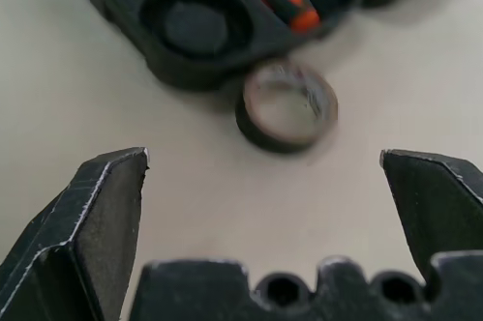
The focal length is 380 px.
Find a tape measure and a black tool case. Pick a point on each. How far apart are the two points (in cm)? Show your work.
Tape measure: pixel (286, 106), depth ≈ 19.9 cm
Black tool case: pixel (200, 27), depth ≈ 19.8 cm
Offset in the image plane ≈ 6.1 cm
Depth offset = 19.9 - 19.8 = 0.1 cm
Straight-line distance = sqrt(offset in the image plane^2 + depth offset^2) = sqrt(6.1^2 + 0.1^2) = 6.1 cm
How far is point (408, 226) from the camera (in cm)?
9.3
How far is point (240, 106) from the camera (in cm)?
19.0
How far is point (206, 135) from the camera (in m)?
0.187
